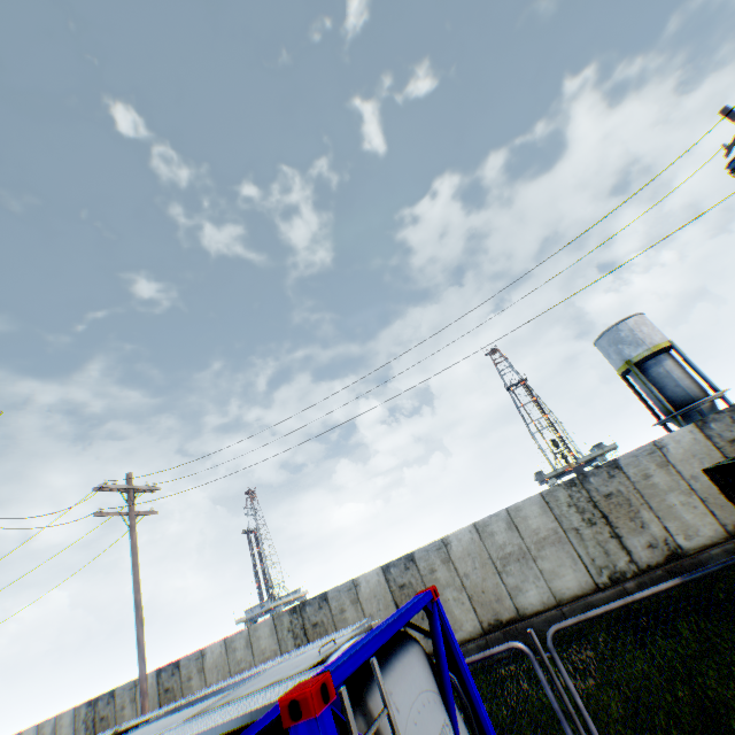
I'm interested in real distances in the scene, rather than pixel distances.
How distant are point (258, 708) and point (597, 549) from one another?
11982 millimetres

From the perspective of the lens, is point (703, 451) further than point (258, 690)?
Yes

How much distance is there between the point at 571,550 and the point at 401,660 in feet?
33.8

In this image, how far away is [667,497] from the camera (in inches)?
423

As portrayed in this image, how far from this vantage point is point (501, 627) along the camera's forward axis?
1128 centimetres

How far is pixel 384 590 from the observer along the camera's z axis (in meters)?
12.9

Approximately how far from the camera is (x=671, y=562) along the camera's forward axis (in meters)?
10.3

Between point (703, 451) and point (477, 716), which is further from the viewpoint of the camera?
point (703, 451)

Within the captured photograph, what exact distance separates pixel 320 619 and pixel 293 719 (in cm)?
1364

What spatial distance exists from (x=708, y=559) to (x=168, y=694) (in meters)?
19.6

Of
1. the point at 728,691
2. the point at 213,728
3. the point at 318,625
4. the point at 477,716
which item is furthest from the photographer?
the point at 318,625

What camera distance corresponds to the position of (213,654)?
1462 cm

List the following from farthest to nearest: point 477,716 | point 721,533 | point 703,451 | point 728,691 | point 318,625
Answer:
point 318,625 > point 703,451 > point 721,533 > point 728,691 > point 477,716

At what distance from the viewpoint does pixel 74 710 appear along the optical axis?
16.3 metres

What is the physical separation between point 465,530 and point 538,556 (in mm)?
2270

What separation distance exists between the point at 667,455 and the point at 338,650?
39.9ft

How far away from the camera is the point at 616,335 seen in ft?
94.3

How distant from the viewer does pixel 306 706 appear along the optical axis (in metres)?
1.98

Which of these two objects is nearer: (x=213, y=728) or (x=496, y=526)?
(x=213, y=728)

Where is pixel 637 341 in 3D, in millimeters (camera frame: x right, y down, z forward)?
(20445, -1953, 27781)

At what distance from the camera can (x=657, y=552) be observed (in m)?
10.4

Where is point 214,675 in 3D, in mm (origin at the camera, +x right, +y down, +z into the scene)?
(-5968, 12003, 14305)

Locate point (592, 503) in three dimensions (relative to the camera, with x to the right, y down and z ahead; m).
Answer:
(6.96, 4.22, 11.40)
